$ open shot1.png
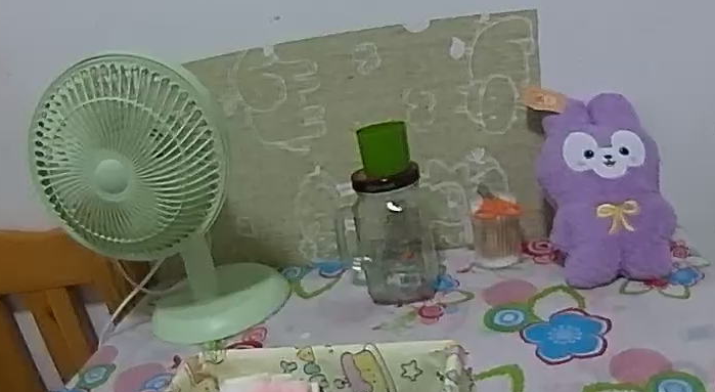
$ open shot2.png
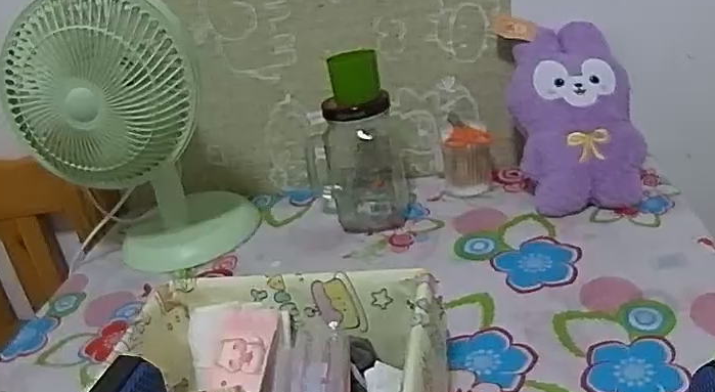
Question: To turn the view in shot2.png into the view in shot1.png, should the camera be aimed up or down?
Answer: up

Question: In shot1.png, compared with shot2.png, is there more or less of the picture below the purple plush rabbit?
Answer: less

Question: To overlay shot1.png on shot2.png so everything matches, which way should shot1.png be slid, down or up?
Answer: up

